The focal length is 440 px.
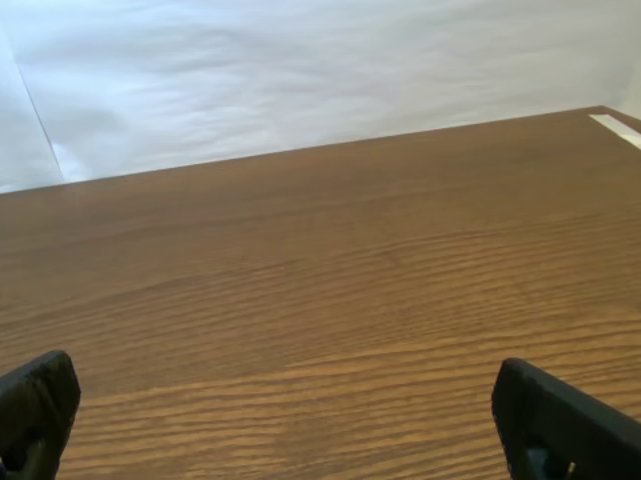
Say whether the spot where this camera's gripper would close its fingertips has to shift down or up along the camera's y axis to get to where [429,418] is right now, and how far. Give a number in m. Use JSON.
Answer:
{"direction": "down", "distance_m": 0.079}

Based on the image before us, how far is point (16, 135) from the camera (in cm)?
53.6

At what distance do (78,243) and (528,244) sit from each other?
0.46 m

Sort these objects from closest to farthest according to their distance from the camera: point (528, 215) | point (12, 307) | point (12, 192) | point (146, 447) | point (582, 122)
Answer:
point (146, 447), point (12, 307), point (528, 215), point (12, 192), point (582, 122)

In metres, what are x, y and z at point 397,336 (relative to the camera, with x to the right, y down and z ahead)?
(0.056, 0.072, 0.329)

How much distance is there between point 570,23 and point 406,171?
0.32 meters

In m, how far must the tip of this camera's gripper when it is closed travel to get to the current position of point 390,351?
0.23

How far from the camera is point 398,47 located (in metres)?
0.58

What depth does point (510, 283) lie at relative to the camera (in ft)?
1.22

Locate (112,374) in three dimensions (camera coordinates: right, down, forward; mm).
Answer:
(-152, 98, 306)

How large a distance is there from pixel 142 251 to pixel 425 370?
0.975 ft

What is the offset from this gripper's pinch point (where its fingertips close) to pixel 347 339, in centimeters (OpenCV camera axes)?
(2.7, 4.4, 23.1)

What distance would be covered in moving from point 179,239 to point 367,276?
203mm

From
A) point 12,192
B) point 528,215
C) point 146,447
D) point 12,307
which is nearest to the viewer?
point 146,447

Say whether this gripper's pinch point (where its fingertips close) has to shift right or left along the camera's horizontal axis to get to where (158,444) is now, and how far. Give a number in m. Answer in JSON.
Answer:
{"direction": "left", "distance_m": 0.093}

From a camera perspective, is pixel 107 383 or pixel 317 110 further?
pixel 317 110

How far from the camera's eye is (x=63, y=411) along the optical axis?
87 mm

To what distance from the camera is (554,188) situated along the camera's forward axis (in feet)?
1.64

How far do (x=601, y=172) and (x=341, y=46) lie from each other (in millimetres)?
344

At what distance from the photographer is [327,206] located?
1.619ft

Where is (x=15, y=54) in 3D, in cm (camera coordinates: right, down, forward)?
(-36.1, -22.1, 48.6)

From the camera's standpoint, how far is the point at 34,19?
0.47 m

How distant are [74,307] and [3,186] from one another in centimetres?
32.8

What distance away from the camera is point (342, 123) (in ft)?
2.05

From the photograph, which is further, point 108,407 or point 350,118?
point 350,118

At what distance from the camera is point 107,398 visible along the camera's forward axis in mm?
289

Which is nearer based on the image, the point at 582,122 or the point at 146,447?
the point at 146,447
